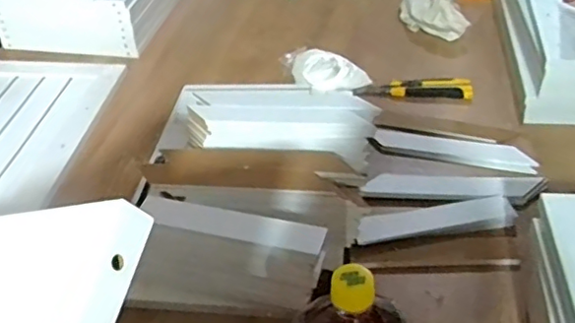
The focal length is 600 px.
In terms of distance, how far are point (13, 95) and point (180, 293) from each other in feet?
1.860

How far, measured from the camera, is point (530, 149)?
842 millimetres

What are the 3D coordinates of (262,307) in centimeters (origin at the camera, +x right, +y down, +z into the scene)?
(-2.6, 15.3, 62.4)

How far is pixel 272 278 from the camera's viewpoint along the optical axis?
0.591 m

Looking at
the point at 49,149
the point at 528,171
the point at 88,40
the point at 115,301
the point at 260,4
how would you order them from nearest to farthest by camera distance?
the point at 115,301, the point at 528,171, the point at 49,149, the point at 88,40, the point at 260,4

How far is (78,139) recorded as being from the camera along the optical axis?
897mm

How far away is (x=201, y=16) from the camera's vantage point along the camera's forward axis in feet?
3.886

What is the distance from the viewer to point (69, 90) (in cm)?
100.9

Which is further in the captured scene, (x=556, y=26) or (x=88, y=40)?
(x=88, y=40)

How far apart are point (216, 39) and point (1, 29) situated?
16.00 inches

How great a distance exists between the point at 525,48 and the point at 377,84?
23.4 centimetres

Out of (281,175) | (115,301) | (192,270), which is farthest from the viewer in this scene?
(281,175)

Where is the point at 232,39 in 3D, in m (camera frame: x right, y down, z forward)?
(-0.100, -0.223, 1.093)

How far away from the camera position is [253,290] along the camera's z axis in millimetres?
609

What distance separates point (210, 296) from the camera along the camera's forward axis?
63.0cm

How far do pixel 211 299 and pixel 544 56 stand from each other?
22.02 inches

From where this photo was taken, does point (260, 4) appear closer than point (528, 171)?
No

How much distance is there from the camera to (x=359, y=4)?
3.974 feet

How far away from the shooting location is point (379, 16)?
117.0 centimetres

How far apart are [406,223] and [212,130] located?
27.3 centimetres

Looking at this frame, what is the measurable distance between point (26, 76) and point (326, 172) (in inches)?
25.27

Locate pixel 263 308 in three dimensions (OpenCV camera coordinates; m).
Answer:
(-0.025, 0.154, 0.624)

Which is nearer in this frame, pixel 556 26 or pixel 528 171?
pixel 528 171
